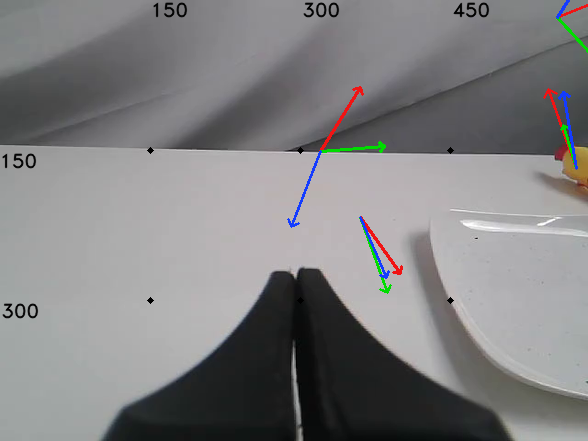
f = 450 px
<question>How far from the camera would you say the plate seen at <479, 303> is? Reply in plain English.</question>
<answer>About 14.3 in.</answer>
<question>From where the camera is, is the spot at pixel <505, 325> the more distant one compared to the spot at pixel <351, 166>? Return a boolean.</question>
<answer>false</answer>
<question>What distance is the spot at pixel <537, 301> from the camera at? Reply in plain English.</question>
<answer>Depth: 14.4 in.</answer>
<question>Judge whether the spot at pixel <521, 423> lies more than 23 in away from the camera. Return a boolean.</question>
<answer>false</answer>
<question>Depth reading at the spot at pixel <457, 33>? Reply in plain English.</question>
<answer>Looks like 29.0 in.</answer>
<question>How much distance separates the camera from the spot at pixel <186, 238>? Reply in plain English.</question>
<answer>Estimated at 17.6 in.</answer>
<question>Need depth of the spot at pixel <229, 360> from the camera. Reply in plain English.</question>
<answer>I'd estimate 2.9 in.</answer>
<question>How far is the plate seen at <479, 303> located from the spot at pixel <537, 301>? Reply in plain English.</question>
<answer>It's about 1.9 in.</answer>
